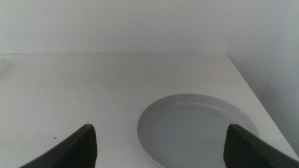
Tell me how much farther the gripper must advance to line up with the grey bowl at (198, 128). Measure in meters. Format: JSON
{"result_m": 0.207}
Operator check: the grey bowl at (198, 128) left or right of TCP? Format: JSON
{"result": "right"}
